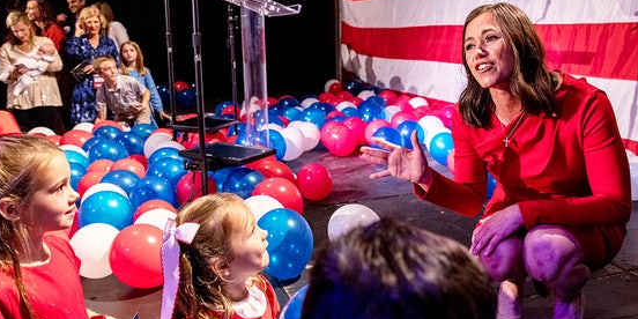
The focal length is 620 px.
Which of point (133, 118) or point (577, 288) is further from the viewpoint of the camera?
point (133, 118)

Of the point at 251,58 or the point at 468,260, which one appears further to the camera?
the point at 251,58

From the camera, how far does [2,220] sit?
1.31m

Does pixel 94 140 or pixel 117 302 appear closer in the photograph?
pixel 117 302

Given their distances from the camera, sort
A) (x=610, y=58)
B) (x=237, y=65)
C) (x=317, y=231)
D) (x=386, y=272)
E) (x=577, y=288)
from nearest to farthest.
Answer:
(x=386, y=272)
(x=577, y=288)
(x=317, y=231)
(x=610, y=58)
(x=237, y=65)

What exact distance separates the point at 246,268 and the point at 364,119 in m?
3.93

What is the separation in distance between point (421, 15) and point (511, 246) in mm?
4354

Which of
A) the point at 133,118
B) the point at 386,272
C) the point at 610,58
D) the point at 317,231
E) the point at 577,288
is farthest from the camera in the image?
the point at 133,118

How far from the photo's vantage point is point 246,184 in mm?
3204

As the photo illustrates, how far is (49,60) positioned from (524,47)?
14.4 feet

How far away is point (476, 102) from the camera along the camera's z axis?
1.96 meters

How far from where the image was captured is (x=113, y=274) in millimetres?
2611

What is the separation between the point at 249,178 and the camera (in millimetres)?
3223

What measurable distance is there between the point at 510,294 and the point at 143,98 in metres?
3.87

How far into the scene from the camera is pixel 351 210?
2.61 m

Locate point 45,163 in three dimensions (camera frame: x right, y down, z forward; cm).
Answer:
(-60, 1, 134)

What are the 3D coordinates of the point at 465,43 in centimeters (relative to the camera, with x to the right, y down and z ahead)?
(44, -35, 186)

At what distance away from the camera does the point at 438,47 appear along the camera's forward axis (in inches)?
219

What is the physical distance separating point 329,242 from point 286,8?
2734mm

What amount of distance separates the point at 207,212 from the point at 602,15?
315 centimetres

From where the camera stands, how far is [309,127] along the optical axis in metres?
4.70

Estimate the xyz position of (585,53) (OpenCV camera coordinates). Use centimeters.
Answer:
(168, -67, 388)

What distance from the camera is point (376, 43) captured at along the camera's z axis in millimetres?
6844
